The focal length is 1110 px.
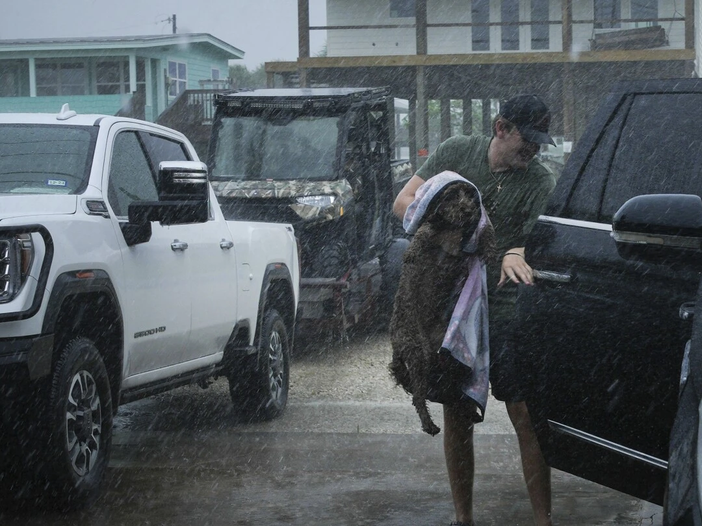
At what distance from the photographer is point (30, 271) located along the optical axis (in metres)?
4.90

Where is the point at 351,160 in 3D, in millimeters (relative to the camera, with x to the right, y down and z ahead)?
(3, -1117, 12142)

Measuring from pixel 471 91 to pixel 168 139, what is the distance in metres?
23.4

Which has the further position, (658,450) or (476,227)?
(476,227)

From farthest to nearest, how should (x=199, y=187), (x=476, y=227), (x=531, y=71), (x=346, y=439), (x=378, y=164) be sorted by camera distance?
(x=531, y=71) > (x=378, y=164) > (x=346, y=439) > (x=199, y=187) > (x=476, y=227)

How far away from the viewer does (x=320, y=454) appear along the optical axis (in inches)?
263

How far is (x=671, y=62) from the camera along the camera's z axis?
84.0ft

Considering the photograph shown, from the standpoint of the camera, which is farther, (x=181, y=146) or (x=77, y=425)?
(x=181, y=146)

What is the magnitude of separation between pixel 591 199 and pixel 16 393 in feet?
8.45

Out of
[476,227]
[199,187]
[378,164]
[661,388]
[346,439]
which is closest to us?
[661,388]

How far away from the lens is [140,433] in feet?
24.5

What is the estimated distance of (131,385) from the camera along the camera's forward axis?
604 centimetres

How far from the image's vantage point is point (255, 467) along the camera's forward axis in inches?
251

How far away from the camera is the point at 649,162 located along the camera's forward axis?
14.4 feet

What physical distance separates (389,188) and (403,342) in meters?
8.34

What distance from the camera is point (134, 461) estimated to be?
658 centimetres

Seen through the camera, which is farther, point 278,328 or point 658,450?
point 278,328

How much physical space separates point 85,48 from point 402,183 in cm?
2247

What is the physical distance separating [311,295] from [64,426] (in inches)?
219

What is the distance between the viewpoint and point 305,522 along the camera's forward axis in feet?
17.1

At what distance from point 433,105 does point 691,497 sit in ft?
205

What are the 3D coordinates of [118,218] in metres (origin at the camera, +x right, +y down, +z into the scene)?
(-1.25, -0.24, 5.97)

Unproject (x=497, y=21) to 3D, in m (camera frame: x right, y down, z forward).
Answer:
(3.88, -6.42, 29.57)
